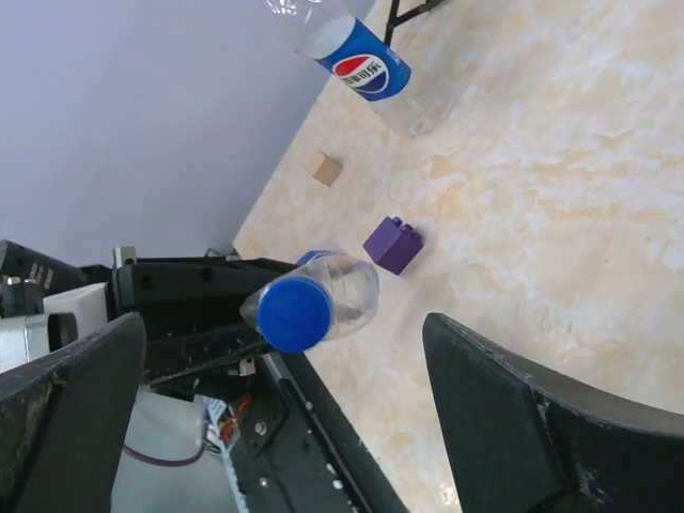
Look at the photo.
Operator: Splitting the photo into two halves along a vertical line through the gripper, is the purple cube @ 392,245 missing from the left or right part?
a) right
b) left
Robot: b) left
Operator: Hand placement for shoving the purple cube @ 392,245 away from the gripper: right or left side of it, from the camera's view?
a) right
b) left
Robot: b) left
